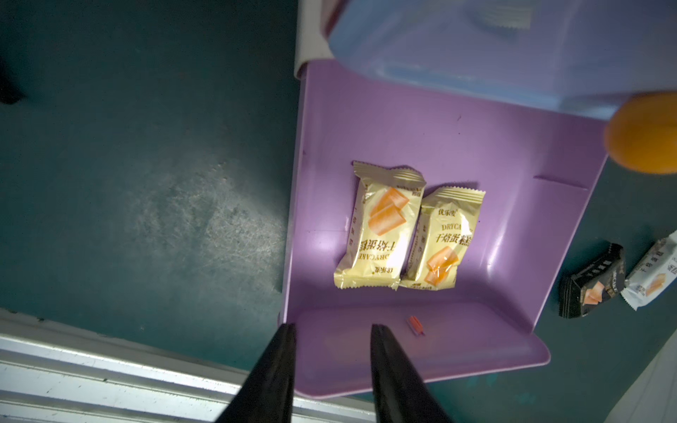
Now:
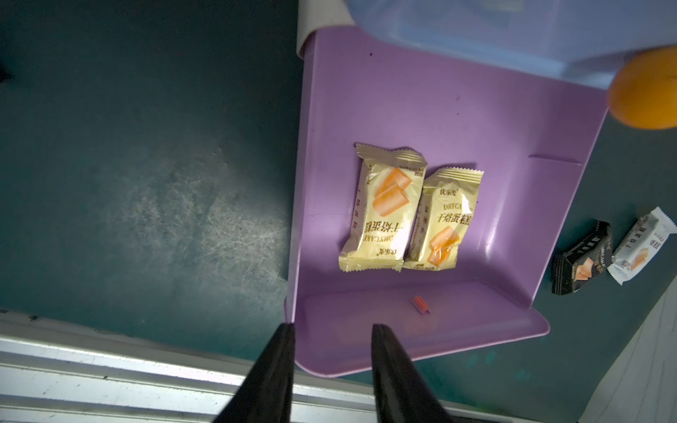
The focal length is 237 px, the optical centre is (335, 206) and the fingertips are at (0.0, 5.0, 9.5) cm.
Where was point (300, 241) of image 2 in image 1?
[295, 256]
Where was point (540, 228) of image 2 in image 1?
[544, 251]
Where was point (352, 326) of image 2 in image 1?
[346, 343]
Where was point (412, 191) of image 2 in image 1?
[409, 211]
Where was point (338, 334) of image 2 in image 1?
[332, 351]
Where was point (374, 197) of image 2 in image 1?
[370, 216]
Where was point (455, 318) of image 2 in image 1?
[450, 340]
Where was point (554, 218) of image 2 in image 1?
[559, 241]
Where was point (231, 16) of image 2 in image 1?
[232, 39]
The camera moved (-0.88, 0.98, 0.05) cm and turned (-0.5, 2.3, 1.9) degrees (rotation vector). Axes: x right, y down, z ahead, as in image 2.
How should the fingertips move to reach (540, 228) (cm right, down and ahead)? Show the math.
Same point in image 1: (544, 251)
Lens distortion: small, but non-square pixels can throw off triangulation
Depth by eye ≈ 19.3 cm
Right of the camera = (x - centre x) · depth / focal length = (540 - 335) · 19.3 / 237 = 16.7 cm
Down from the camera = (y - centre y) · depth / focal length = (228 - 206) · 19.3 / 237 = 1.8 cm
From the fingertips = (right, down, depth) - fingertips = (16.7, 1.8, 19.3) - (0.0, 5.0, 9.5) = (16.7, -3.2, 9.8) cm
Between the fingers? no
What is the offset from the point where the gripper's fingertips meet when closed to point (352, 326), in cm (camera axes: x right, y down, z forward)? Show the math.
Same point in image 1: (346, 343)
Lens distortion: small
Without the rotation = (346, 343) rotated by (0.5, -2.3, -1.9) degrees = (341, 340)
Disparity in y = 340 - 326 = 14 px
Pixels from centre = 340 - 206 = 134 px
Depth = (focal length · move down - pixels from centre · move ahead) / disparity = (237 · 0.98 - 134 · 0.05) / 14 = (232.26 - 6.7) / 14 = 225.56 / 14 = 16.1 cm
Right of the camera ≈ 1.2 cm
Down from the camera ≈ 7.6 cm
From the fingertips = (right, down, depth) - fingertips = (1.2, 7.6, 16.1) - (0.0, 5.0, 9.5) = (1.2, 2.6, 6.6) cm
Between the fingers? no
